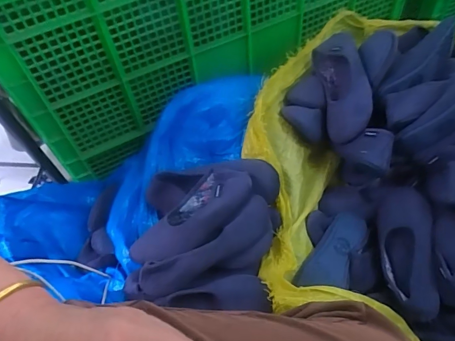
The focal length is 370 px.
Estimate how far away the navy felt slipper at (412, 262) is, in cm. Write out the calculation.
Edge pixels: (402, 186), (414, 321)
True size across the view ≈ 26.3 cm
Size in pixels = sqrt((414 - 402)^2 + (321 - 186)^2) = 136 px
Depth = focal length * true size / size in pixels = 370 * 26.3 / 136 = 71.6 cm
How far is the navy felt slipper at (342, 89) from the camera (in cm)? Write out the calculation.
Edge pixels: (332, 36), (355, 138)
True size across the view ≈ 21.7 cm
Size in pixels = sqrt((355 - 332)^2 + (138 - 36)^2) = 105 px
Depth = focal length * true size / size in pixels = 370 * 21.7 / 105 = 76.5 cm
